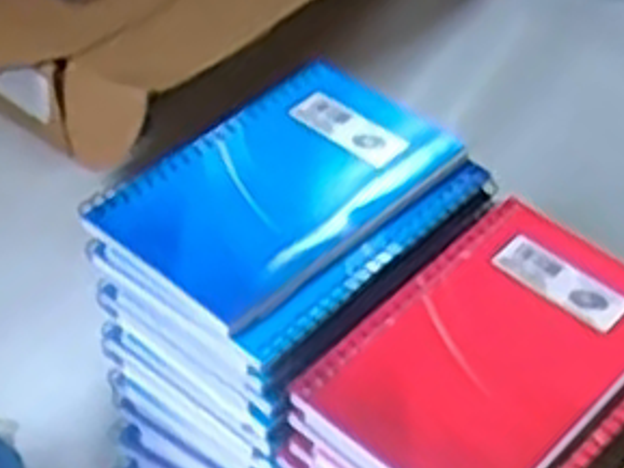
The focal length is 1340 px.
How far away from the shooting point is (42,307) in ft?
2.04

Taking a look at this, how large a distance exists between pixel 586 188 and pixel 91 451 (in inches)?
11.70

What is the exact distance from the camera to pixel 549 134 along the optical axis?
2.358 feet

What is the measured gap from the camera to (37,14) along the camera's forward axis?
0.70 meters

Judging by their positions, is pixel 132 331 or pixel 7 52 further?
pixel 7 52

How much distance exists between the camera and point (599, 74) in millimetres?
747

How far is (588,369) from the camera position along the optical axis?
477 millimetres

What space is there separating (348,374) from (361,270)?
0.05 metres

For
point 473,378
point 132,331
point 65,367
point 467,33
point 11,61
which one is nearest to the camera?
point 473,378

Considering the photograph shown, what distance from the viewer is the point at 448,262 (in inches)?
19.96

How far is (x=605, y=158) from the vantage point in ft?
2.34

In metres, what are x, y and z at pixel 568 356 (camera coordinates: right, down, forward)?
(0.091, 0.044, 0.481)

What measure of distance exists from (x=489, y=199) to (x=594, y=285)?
5.7 cm

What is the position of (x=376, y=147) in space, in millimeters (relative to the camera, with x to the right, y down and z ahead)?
(26, -35, 538)

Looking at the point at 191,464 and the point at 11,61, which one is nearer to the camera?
the point at 191,464

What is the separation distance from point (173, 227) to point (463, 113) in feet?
0.95

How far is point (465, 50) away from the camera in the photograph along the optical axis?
77.0 cm

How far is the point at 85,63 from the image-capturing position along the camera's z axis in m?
0.66

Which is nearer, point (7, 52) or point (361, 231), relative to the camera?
point (361, 231)

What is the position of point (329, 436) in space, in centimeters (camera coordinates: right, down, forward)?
(0.6, 7.0, 46.4)

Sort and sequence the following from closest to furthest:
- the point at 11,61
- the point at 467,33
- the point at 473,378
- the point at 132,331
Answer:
1. the point at 473,378
2. the point at 132,331
3. the point at 11,61
4. the point at 467,33

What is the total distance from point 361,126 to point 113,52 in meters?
0.19

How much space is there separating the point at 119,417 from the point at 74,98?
18.4 cm
